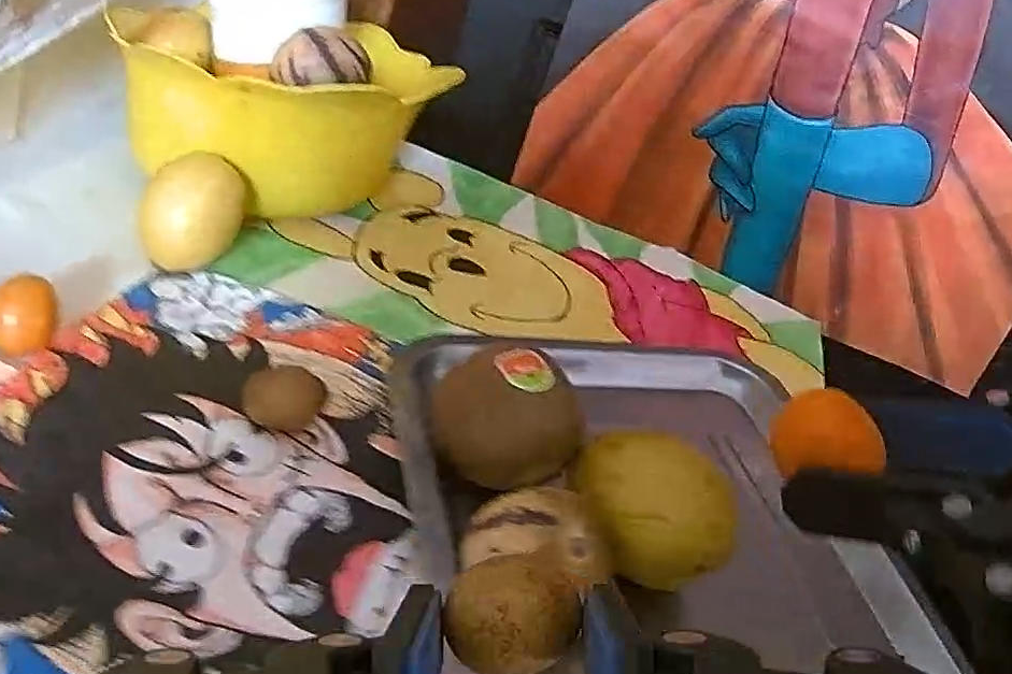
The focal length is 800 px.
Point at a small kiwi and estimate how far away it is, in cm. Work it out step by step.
Position in the image: (282, 396)
Endpoints: (241, 399), (326, 399)
Size in the image = 326 − 241 = 85 px
Actual size ≈ 3.3 cm
Distance from the camera = focal length × actual size / size in the image = 800 × 3.3 / 85 = 31.1 cm
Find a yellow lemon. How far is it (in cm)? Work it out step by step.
Position in the image: (656, 496)
Endpoints: (626, 429), (697, 577)
Size in the image = √((697 − 626)² + (577 − 429)²) = 164 px
Actual size ≈ 5.9 cm
Distance from the camera = focal length × actual size / size in the image = 800 × 5.9 / 164 = 28.8 cm
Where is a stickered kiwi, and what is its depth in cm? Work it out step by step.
Position in the image: (506, 417)
Endpoints: (431, 429), (578, 403)
Size in the image = √((578 − 431)² + (429 − 403)²) = 149 px
Actual size ≈ 5.7 cm
Distance from the camera = focal length × actual size / size in the image = 800 × 5.7 / 149 = 30.6 cm
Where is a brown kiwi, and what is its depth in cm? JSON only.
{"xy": [511, 616], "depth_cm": 14.2}
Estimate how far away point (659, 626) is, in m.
0.274
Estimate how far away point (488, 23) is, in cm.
72.8
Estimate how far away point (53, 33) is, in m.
0.351
